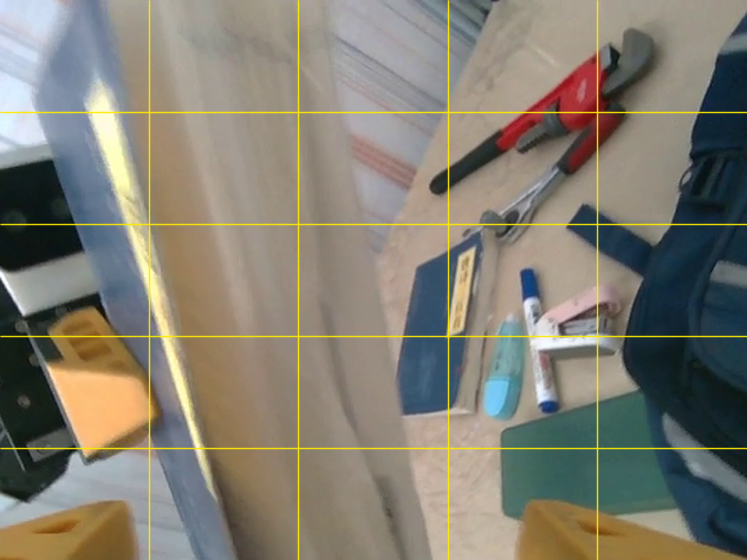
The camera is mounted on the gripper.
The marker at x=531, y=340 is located 14.8 inches from the end effector's fingertips.
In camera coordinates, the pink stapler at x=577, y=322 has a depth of 15.7 inches.
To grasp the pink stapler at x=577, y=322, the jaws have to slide right.
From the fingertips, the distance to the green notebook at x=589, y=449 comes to 12.7 inches.
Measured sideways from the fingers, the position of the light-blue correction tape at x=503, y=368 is 5.8 inches right.
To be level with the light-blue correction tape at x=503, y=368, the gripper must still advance 13.0 inches.
